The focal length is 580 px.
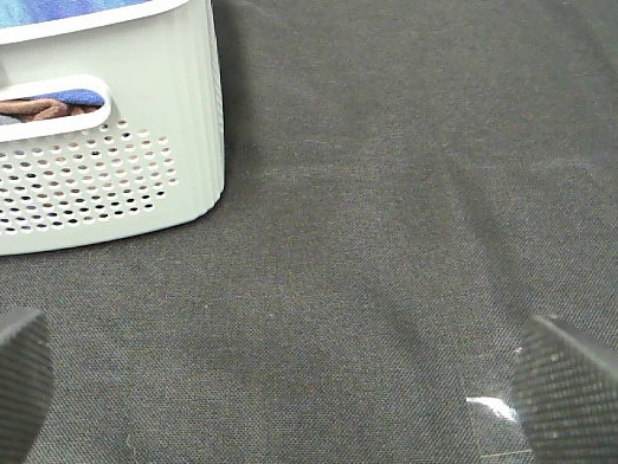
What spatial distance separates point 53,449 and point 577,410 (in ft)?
1.07

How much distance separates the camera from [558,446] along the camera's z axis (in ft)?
0.36

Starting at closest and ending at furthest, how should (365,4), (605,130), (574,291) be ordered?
(574,291) < (605,130) < (365,4)

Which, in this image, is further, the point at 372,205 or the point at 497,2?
the point at 497,2

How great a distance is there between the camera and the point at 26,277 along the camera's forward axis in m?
0.42

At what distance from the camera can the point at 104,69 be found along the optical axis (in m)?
0.30

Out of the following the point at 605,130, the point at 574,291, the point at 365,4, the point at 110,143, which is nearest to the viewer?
the point at 110,143

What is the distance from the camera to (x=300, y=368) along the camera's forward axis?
1.242 ft

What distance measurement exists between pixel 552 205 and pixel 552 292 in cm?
8.2

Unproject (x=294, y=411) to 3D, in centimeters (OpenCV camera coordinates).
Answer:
(-0.9, 10.9, 36.2)

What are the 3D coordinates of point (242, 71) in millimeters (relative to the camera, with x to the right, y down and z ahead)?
(-65, -156, 558)

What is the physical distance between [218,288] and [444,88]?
29.1cm

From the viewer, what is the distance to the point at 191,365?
379mm

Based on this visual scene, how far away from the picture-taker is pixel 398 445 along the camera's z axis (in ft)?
1.16

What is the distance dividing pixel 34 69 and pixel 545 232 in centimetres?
36.1

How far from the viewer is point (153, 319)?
39.8 centimetres

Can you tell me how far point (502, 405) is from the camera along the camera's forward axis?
36.8 centimetres

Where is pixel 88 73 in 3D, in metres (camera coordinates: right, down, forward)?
(-0.116, -0.083, 0.302)

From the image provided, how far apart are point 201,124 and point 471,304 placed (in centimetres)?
22.0

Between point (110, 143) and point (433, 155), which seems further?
point (433, 155)

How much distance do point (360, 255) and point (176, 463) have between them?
0.608ft

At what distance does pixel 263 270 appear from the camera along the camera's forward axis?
42.3 centimetres

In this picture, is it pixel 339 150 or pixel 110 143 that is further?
pixel 339 150
